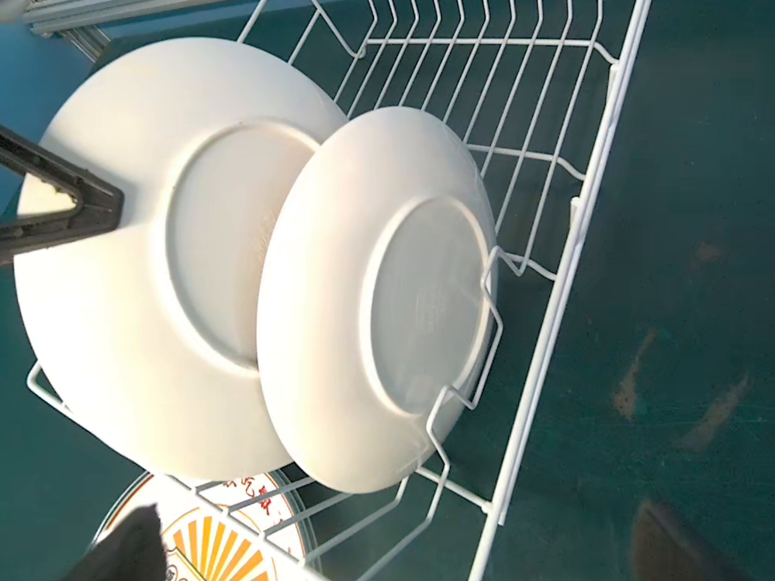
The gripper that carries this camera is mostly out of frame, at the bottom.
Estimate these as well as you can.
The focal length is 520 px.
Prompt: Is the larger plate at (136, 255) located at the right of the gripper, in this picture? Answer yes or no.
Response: No

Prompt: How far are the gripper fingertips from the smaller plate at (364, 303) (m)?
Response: 0.123 m

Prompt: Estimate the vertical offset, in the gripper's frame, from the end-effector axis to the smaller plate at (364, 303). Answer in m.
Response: Down: 0.035 m

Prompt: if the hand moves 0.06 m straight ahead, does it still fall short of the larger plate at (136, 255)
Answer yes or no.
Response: Yes

